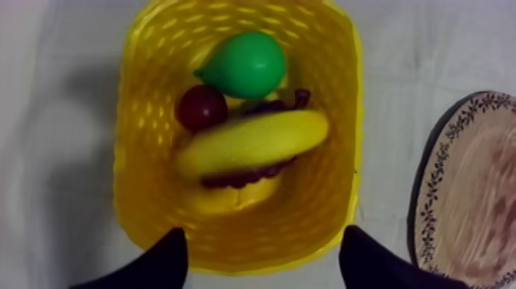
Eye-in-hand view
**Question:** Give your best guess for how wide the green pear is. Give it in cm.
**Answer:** 7.2 cm

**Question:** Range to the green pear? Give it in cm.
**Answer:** 26.7 cm

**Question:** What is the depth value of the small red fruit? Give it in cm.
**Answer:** 28.0 cm

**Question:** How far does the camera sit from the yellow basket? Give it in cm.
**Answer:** 23.6 cm

